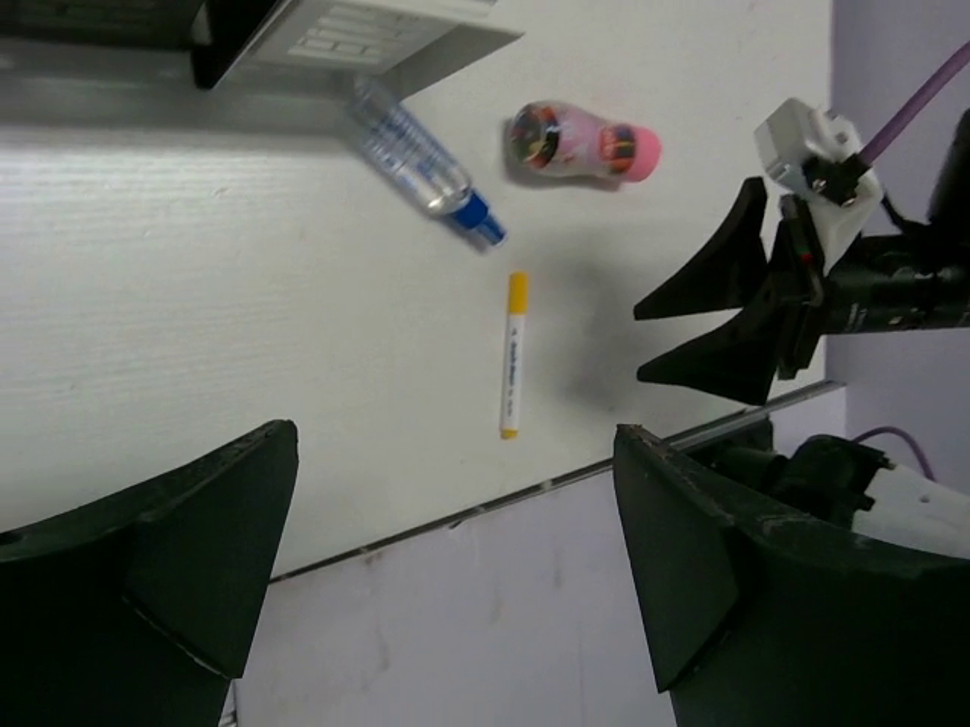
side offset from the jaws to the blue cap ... Right: 0.4 cm
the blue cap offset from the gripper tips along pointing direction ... 24.1 cm
